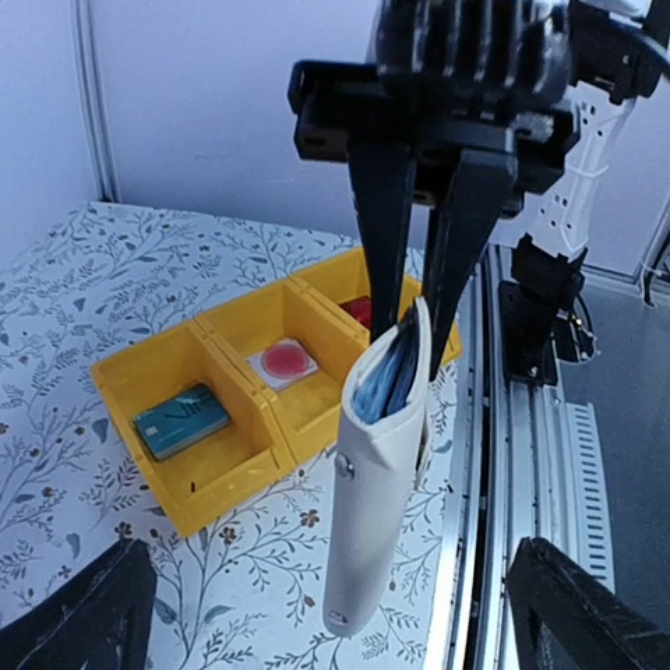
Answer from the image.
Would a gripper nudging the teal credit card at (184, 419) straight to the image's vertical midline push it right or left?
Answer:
right
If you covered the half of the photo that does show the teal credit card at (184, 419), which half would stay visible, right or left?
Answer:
right
